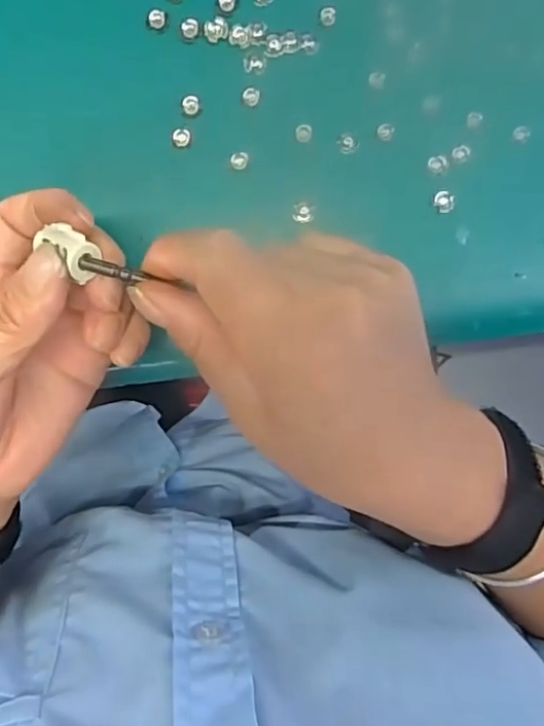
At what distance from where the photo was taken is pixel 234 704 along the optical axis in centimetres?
20.9

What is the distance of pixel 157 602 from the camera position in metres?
0.25

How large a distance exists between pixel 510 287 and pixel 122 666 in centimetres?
23.4

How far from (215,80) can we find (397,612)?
0.794 ft

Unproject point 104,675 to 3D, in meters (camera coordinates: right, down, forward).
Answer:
(-0.063, 0.115, 0.219)

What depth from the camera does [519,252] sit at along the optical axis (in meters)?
0.30

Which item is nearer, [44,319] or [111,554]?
[44,319]

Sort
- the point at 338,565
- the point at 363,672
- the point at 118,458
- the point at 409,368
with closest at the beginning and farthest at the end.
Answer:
the point at 409,368
the point at 363,672
the point at 338,565
the point at 118,458

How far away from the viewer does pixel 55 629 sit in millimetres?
239

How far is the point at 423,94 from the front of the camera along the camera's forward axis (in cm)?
28.6

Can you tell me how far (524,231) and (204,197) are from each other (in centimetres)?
15.0

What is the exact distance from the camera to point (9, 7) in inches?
10.48

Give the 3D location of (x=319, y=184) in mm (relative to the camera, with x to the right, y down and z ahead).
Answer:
(20, -82, 287)

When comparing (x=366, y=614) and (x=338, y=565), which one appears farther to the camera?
(x=338, y=565)

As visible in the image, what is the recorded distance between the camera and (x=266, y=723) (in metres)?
0.20

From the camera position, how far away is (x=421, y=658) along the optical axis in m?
0.23

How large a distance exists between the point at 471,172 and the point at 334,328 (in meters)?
0.15

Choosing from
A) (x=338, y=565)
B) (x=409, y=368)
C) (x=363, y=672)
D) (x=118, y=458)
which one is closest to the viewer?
(x=409, y=368)

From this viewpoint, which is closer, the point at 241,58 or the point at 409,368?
the point at 409,368

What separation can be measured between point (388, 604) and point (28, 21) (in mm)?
297

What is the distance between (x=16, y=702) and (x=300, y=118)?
10.39 inches

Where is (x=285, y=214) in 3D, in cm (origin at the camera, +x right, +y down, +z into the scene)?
(0.4, -6.8, 28.5)

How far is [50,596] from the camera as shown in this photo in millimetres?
255
